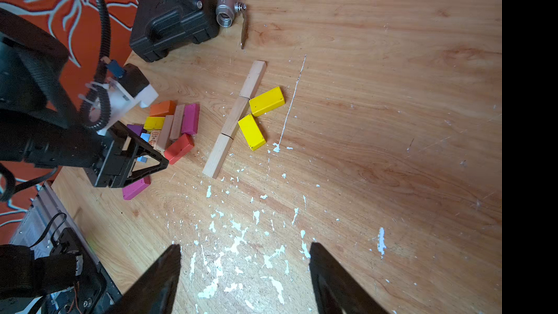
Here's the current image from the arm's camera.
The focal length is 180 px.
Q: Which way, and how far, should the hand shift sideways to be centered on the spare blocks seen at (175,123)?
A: Left 6.1 inches
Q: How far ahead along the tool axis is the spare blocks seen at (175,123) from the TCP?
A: Roughly 11.9 inches
